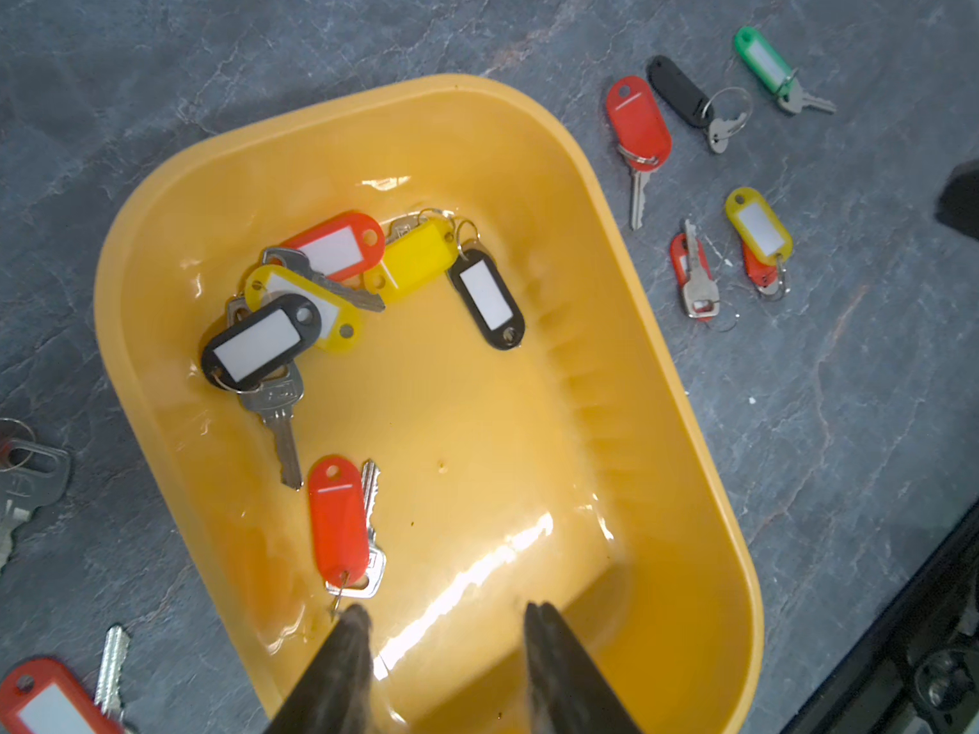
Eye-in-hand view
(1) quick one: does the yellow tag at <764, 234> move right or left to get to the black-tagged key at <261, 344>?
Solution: Left.
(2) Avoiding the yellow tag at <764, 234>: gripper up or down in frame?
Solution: Down.
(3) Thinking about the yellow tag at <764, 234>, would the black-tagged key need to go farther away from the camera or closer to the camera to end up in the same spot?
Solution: Farther.
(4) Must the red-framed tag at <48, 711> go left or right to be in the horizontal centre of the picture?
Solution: Right.
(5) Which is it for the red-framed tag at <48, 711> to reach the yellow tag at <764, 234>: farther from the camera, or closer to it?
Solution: Farther.
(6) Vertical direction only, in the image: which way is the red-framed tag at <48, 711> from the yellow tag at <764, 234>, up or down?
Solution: Down.
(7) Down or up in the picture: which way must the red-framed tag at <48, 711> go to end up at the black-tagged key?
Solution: Up.
